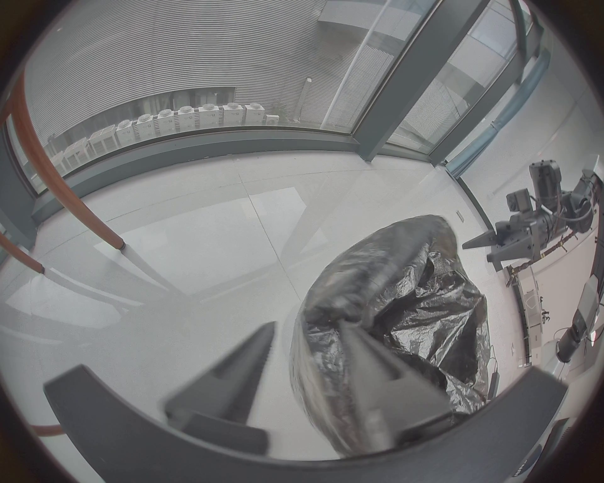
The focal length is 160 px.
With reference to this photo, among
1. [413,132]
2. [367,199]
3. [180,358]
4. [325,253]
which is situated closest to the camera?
[180,358]

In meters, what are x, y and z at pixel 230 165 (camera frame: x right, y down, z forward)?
(-0.221, -0.234, 0.448)

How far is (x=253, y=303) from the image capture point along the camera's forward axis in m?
0.308

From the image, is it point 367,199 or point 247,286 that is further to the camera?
point 367,199

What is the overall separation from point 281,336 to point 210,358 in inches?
5.62

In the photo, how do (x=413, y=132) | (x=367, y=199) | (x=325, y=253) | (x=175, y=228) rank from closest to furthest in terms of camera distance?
(x=175, y=228), (x=325, y=253), (x=367, y=199), (x=413, y=132)

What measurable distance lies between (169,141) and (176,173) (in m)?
0.108

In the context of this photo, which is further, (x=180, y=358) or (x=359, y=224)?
(x=359, y=224)

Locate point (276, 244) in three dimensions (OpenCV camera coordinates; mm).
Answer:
(-62, 5, 388)

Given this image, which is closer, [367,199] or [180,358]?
[180,358]

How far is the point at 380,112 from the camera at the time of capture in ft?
1.937

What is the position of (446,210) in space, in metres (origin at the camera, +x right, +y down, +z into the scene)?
(1.094, -0.238, 0.982)

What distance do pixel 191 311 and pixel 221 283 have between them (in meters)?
0.080

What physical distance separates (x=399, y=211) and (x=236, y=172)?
683mm

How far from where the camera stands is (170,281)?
26.5cm

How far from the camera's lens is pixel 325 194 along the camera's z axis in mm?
533

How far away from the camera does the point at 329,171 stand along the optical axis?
607mm

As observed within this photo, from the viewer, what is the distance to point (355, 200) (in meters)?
0.576

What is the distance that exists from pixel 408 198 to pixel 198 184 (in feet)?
3.093

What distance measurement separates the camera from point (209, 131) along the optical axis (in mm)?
413

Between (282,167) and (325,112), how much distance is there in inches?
13.21

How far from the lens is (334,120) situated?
63.1cm

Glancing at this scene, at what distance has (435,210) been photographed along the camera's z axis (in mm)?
869
